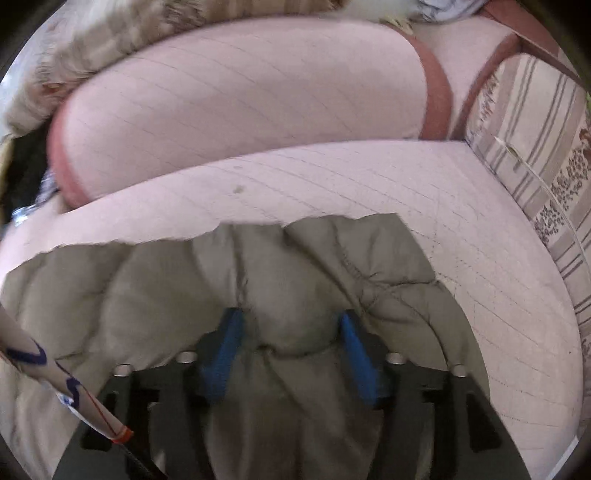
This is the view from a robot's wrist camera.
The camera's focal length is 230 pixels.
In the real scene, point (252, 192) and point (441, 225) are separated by 232 mm, point to point.
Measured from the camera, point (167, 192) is 267 mm away.
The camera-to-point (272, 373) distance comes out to 107 mm.
